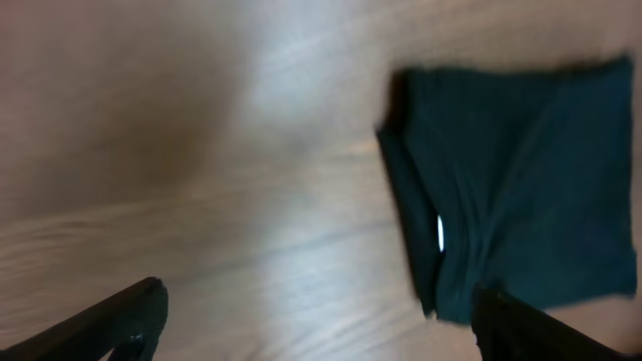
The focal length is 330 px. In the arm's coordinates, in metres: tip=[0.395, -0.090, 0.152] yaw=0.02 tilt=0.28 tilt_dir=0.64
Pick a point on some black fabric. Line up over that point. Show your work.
Black fabric: pixel (505, 144)
Going straight down, the gripper lands at: (272, 165)
Gap right in the image ≈ 0.188 m
Gap up in the image ≈ 0.013 m
Image right, in the arm's axes = (cos(yaw), sin(yaw)) = (cos(0.02), sin(0.02)) = (1.000, 0.020)
Image up, in the arm's axes = (-sin(yaw), cos(yaw)) = (-0.020, 1.000)
Move = gap right * image right + gap up * image up = 0.188 * (1.000, 0.020) + 0.013 * (-0.020, 1.000) = (0.188, 0.017) m
Goal = tip + move = (0.395, -0.090) + (0.188, 0.017) = (0.583, -0.073) m
Length of the move = sqrt(0.188^2 + 0.017^2) = 0.189 m
Lined up already (within 0.02 m)? 0.189 >= 0.02, so no
